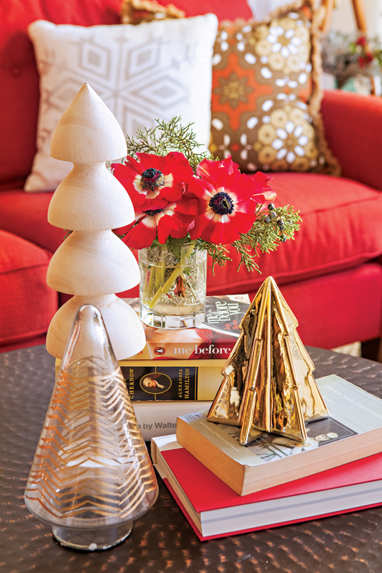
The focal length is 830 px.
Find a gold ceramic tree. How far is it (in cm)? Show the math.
Position in the image: (269, 374)
Opposite edges: (267, 432), (270, 276)
Size in pixels = sqrt((270 - 267)^2 + (432 - 276)^2) = 156 px
Physical size: about 16.9 cm
Depth = focal length * physical size / size in pixels = 830 * 16.9 / 156 = 89.9 cm
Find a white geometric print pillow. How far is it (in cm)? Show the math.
Position in the image: (123, 78)
Opposite edges: (39, 103), (212, 51)
Size in pixels = sqrt((212 - 39)^2 + (103 - 51)^2) = 181 px
Physical size: about 41.6 cm
Depth = focal length * physical size / size in pixels = 830 * 41.6 / 181 = 190.8 cm
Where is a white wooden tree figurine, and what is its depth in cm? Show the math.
Position in the image: (92, 227)
Opposite edges: (84, 85), (117, 358)
Size in pixels = sqrt((117 - 84)^2 + (358 - 85)^2) = 275 px
Physical size: about 30.4 cm
Depth = focal length * physical size / size in pixels = 830 * 30.4 / 275 = 91.8 cm
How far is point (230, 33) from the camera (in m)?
2.134
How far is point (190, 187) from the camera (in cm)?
95.5
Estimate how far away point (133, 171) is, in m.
0.984
